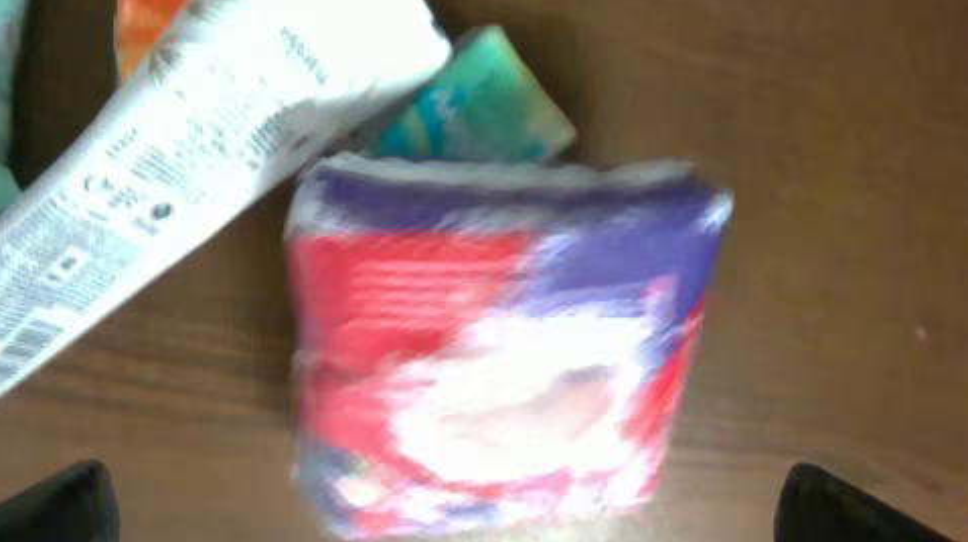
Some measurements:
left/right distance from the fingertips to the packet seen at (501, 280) Just about 1.6 centimeters to the right.
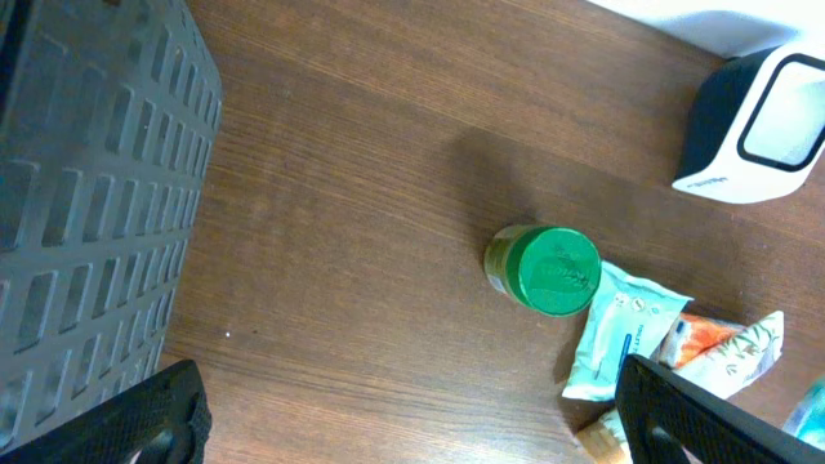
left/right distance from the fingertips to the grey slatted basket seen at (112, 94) Just about 11.6 centimeters to the left.
